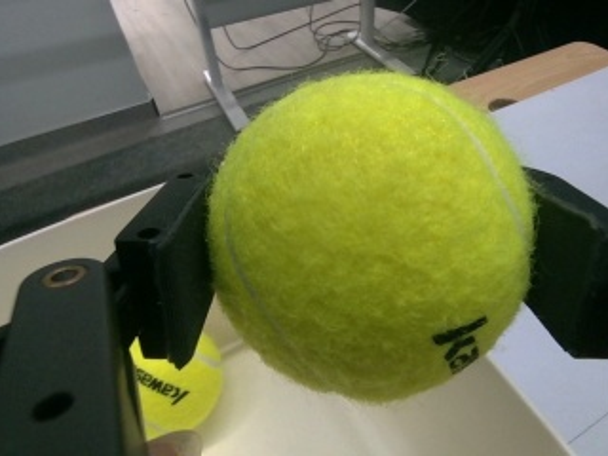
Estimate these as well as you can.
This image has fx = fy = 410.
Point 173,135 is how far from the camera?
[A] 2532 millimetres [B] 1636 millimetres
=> B
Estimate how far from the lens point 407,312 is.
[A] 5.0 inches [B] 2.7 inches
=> B
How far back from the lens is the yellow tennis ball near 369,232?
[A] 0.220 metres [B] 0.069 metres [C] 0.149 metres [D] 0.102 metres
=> B
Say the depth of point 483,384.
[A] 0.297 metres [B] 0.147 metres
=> B
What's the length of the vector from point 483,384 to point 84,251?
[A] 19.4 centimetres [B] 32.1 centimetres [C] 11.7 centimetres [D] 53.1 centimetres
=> A
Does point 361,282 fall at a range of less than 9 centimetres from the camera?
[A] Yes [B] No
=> A
